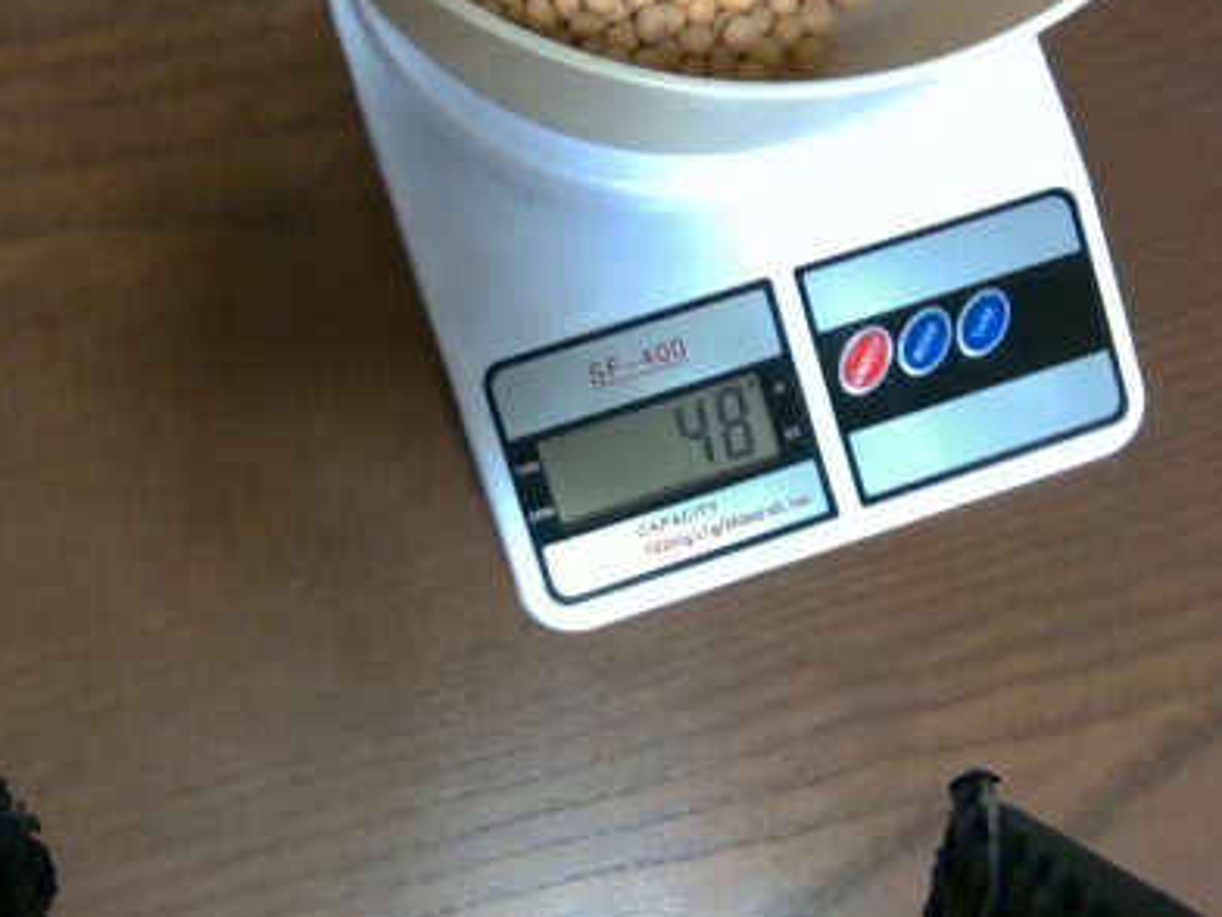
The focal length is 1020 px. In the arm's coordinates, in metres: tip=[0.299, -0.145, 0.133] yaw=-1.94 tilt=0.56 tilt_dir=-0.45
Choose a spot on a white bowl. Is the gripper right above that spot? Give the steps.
White bowl: at (625, 113)
Spot straight below the gripper: (462, 709)
Offset right in the image ≈ 0.023 m
Offset up in the image ≈ 0.101 m
Image right, in the arm's axes = (cos(yaw), sin(yaw)) = (cos(-1.94), sin(-1.94)) = (-0.361, -0.933)
Image up, in the arm's axes = (-sin(yaw), cos(yaw)) = (0.933, -0.361)
Move = offset right · image right + offset up · image up = 0.023 · (-0.361, -0.933) + 0.101 · (0.933, -0.361) = (0.086, -0.058) m
Goal = tip + move = (0.299, -0.145) + (0.086, -0.058) = (0.385, -0.203) m
Length of the move = √(0.086² + (-0.058)²) = 0.104 m
Lined up (within 0.02 m)? 0.104 ≥ 0.02, so no
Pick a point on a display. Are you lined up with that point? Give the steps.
Display: at (693, 438)
Spot straight below the gripper: (462, 709)
Offset right in the image ≈ 0.050 m
Offset up in the image ≈ 0.061 m
Image right, in the arm's axes = (cos(yaw), sin(yaw)) = (cos(-1.94), sin(-1.94)) = (-0.361, -0.933)
Image up, in the arm's axes = (-sin(yaw), cos(yaw)) = (0.933, -0.361)
Move = offset right · image right + offset up · image up = 0.050 · (-0.361, -0.933) + 0.061 · (0.933, -0.361) = (0.039, -0.069) m
Goal = tip + move = (0.299, -0.145) + (0.039, -0.069) = (0.338, -0.214) m
Length of the move = √(0.039² + (-0.069)²) = 0.079 m
Lined up (within 0.02 m)? 0.079 ≥ 0.02, so no
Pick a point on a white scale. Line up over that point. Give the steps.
White scale: at (784, 341)
Spot straight below the gripper: (462, 709)
Offset right in the image ≈ 0.070 m
Offset up in the image ≈ 0.083 m
Image right, in the arm's axes = (cos(yaw), sin(yaw)) = (cos(-1.94), sin(-1.94)) = (-0.361, -0.933)
Image up, in the arm's axes = (-sin(yaw), cos(yaw)) = (0.933, -0.361)
Move = offset right · image right + offset up · image up = 0.070 · (-0.361, -0.933) + 0.083 · (0.933, -0.361) = (0.052, -0.095) m
Goal = tip + move = (0.299, -0.145) + (0.052, -0.095) = (0.351, -0.240) m
Length of the move = √(0.052² + (-0.095)²) = 0.108 m
Already lined up (within 0.02 m)? 0.108 ≥ 0.02, so no
